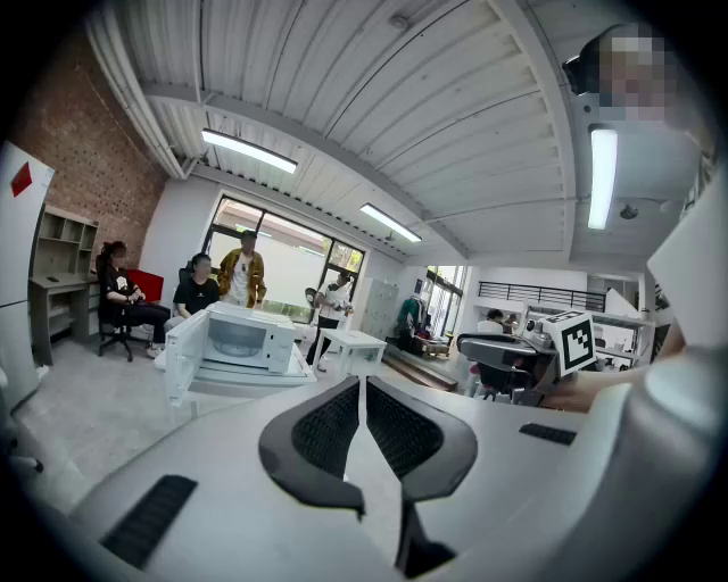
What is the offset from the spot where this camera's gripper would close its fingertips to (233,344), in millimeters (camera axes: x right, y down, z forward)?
(-775, 253, 733)

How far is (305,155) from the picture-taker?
6.170 feet

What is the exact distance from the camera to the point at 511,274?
6.162m

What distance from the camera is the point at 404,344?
4728 millimetres

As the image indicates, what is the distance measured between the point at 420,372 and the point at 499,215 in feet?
11.041

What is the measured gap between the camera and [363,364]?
368.2 cm

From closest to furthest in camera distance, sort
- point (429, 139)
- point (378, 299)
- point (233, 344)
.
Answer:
1. point (233, 344)
2. point (429, 139)
3. point (378, 299)

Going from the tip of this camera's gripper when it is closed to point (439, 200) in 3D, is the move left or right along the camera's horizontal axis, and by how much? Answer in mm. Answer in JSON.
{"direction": "right", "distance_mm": 1082}

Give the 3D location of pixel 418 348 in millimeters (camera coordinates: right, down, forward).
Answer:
(1445, 1518, 4446)

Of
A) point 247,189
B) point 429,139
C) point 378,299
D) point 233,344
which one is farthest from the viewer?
point 378,299

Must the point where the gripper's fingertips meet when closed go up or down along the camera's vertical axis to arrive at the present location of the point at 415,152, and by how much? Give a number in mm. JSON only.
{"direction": "up", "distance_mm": 1578}

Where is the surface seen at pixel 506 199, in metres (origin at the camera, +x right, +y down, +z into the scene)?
(1.805, -1.192, 1.662)

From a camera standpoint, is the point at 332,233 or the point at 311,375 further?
the point at 332,233

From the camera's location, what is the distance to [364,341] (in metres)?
2.314

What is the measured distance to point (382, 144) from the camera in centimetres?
152.9

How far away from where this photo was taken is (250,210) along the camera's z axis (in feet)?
10.162

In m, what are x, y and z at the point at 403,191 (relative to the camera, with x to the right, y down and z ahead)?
(0.553, -1.464, 2.242)

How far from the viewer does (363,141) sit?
1.537 m

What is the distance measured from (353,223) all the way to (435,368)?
3914 millimetres

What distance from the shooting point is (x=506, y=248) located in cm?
275.8

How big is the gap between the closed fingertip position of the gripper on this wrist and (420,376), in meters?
3.852

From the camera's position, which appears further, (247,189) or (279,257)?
(279,257)

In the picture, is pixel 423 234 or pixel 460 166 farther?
pixel 423 234

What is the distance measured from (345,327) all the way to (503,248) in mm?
3843

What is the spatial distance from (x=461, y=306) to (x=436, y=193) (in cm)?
568.4

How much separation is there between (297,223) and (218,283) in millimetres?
2451

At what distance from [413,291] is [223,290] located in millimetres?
5005
